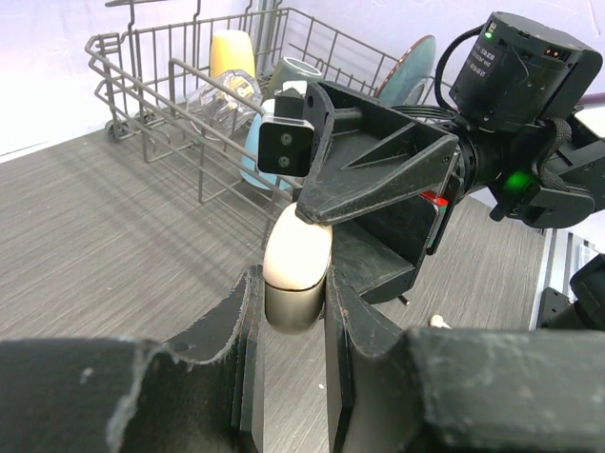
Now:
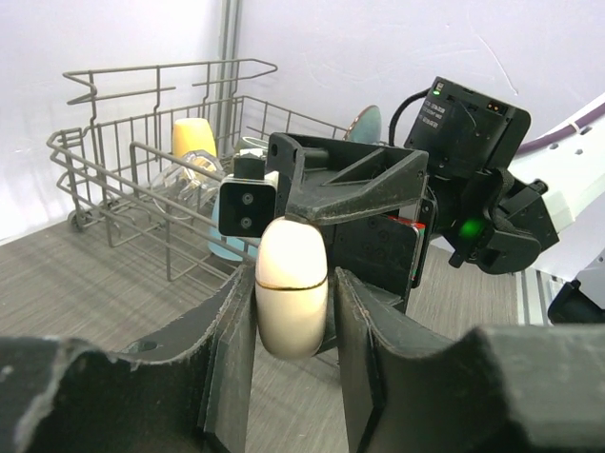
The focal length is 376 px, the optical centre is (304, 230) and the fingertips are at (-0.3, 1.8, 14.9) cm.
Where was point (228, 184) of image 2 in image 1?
[267, 123]
